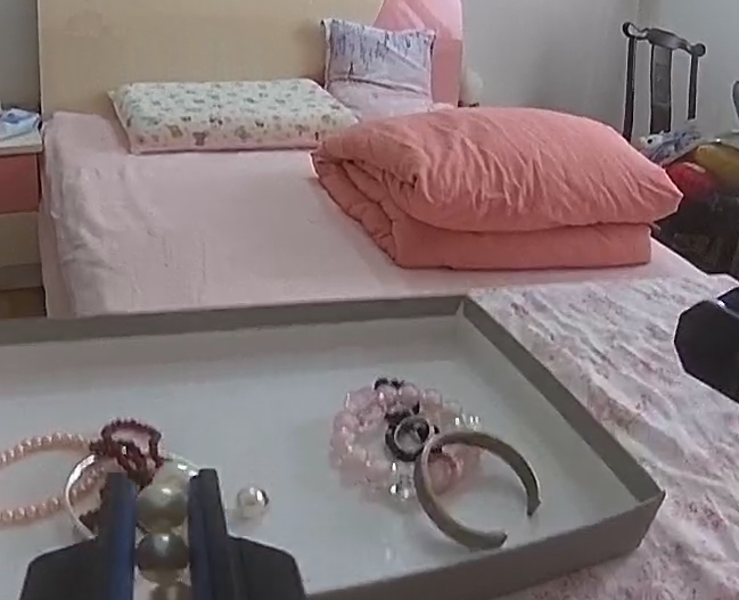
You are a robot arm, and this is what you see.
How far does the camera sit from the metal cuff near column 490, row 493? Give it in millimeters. 341
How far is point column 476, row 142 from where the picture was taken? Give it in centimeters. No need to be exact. 136
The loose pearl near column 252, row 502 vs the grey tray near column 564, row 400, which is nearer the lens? loose pearl
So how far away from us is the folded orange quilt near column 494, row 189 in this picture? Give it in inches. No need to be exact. 51
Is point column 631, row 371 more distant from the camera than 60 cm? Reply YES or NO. NO
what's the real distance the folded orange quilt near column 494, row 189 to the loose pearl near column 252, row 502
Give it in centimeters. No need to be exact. 109
